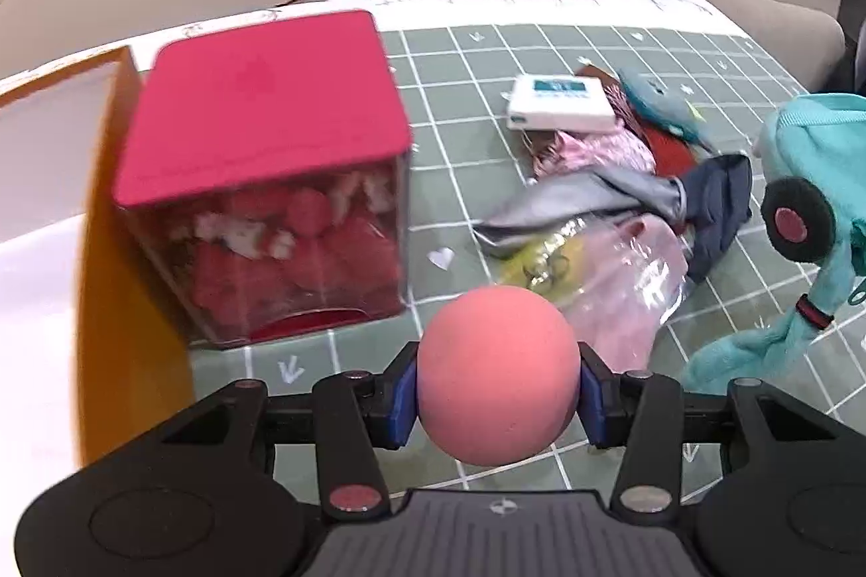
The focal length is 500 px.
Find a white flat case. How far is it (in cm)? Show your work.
Pixel: (557, 101)
Endpoints: (507, 102), (612, 107)
Apparent size = √((612 − 507)² + (107 − 102)²) = 105 px
Real size ≈ 7.2 cm
Distance from the camera = focal length × real size / apparent size = 500 × 7.2 / 105 = 34.3 cm
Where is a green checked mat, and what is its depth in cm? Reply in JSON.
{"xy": [632, 53], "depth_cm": 48.9}
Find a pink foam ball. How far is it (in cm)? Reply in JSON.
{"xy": [498, 375], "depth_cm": 11.4}
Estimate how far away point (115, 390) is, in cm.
12.5
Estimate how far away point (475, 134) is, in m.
0.365
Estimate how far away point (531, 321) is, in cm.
12.3
